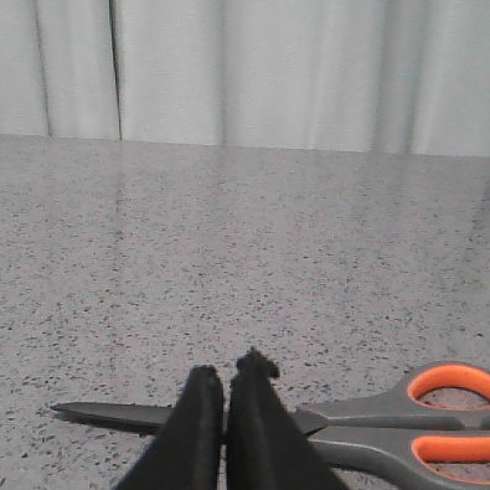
Sideways and up-down adjustment to point the claw at the scissors at 387,443? [millimetres] A rough figure will do. Write numbers in words.
Answer: Sixty millimetres right and seventy-seven millimetres down
Advance the TCP 40 millimetres along its approach direction: would it remain short of the scissors at 387,443? Write 1 for yes and 0 for no.
Answer: 1
